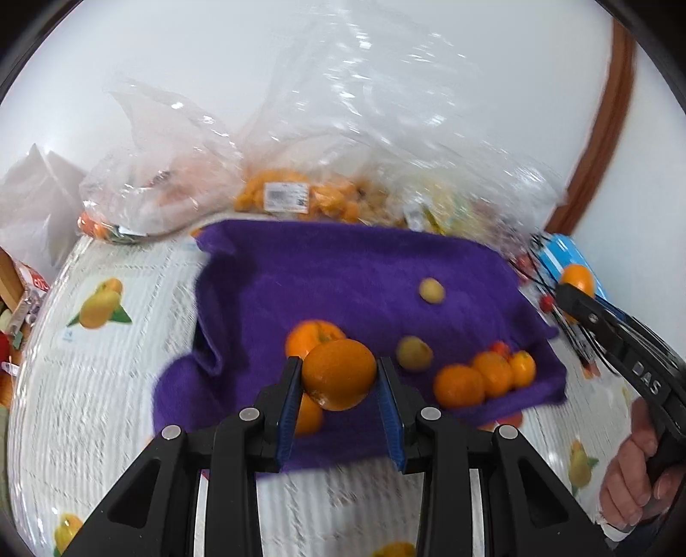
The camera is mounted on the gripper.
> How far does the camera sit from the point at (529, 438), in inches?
The camera is 7.0 in from the point at (529, 438).
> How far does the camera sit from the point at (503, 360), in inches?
The camera is 7.6 in from the point at (503, 360).
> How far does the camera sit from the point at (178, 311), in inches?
The camera is 8.0 in from the point at (178, 311).
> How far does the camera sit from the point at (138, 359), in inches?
The camera is 6.5 in from the point at (138, 359).
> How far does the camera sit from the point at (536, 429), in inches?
The camera is 7.3 in from the point at (536, 429).
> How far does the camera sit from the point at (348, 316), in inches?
The camera is 9.2 in from the point at (348, 316).
